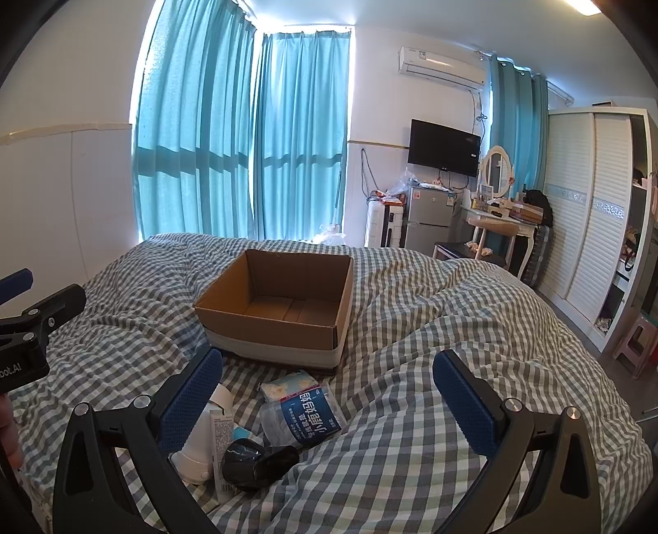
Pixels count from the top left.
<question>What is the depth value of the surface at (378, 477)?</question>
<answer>13.5 centimetres</answer>
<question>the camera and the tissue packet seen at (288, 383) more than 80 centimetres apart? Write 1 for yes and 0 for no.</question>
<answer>0</answer>
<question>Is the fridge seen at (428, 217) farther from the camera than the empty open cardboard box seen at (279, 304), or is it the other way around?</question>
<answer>The fridge</answer>
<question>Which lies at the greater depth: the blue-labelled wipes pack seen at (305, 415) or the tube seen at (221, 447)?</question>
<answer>The blue-labelled wipes pack</answer>
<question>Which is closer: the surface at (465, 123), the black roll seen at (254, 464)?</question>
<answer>The black roll seen at (254, 464)</answer>
